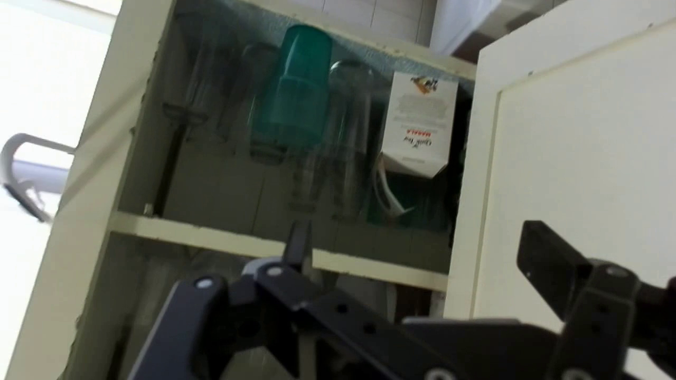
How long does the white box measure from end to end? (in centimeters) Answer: Maybe 14.3cm.
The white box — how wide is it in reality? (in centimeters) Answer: I'd say 9.6cm.
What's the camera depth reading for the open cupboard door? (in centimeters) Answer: Its depth is about 34.8cm.
